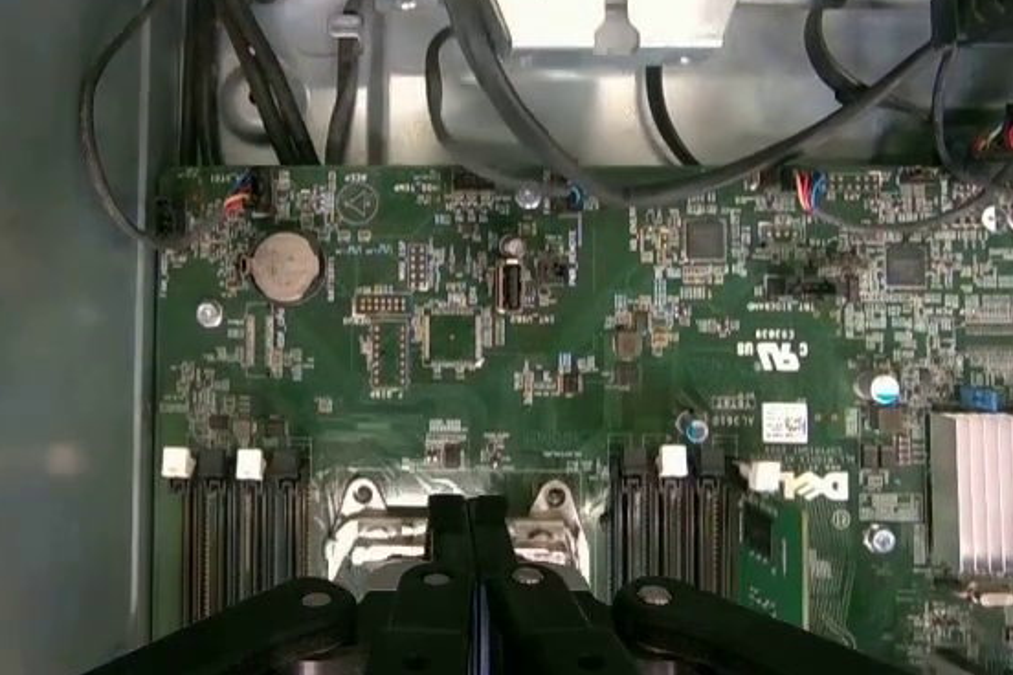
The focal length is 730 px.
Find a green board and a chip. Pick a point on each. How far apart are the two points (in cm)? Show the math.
Green board: pixel (461, 340), depth ≈ 21.3 cm
Chip: pixel (701, 233), depth ≈ 21.2 cm
Offset across the image ≈ 7.7 cm
Depth offset = 21.3 - 21.2 = 0.1 cm
Total distance = sqrt(offset across the image^2 + depth offset^2) = sqrt(7.7^2 + 0.1^2) = 7.7 cm
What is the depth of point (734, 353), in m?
0.21
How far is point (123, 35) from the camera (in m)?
0.19
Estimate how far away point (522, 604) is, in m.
0.10
